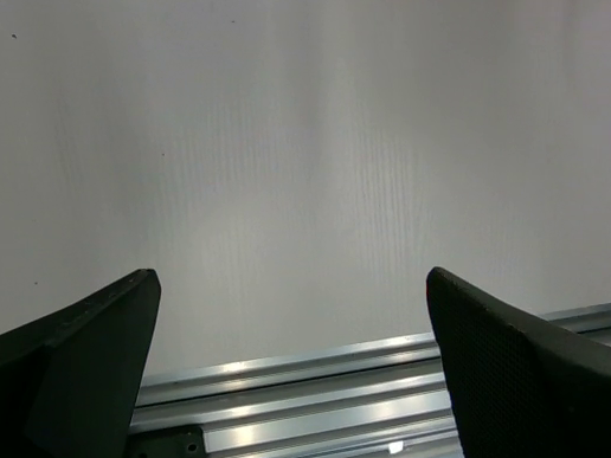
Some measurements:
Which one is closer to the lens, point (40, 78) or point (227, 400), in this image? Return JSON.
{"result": "point (40, 78)"}
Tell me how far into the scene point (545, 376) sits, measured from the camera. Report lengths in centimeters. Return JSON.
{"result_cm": 8.1}
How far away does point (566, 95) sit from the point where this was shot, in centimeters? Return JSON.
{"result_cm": 38.6}
